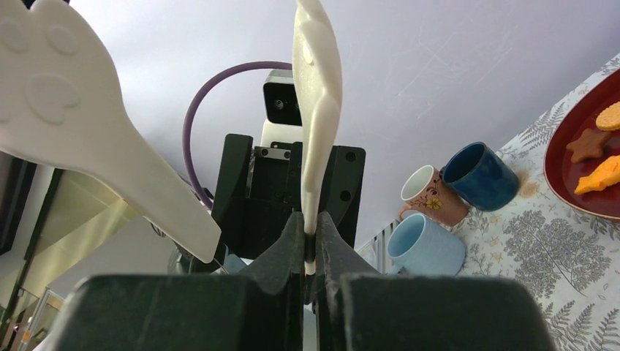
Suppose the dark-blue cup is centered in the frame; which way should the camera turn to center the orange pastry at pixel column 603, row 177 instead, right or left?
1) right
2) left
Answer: 1
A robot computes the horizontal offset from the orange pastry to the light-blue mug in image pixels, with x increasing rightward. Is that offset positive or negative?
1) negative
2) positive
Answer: 1
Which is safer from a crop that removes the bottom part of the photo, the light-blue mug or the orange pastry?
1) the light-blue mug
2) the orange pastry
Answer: 2
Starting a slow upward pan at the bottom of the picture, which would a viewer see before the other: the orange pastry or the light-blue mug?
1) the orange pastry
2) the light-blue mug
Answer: 2
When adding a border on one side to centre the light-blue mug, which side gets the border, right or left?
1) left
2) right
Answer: 2
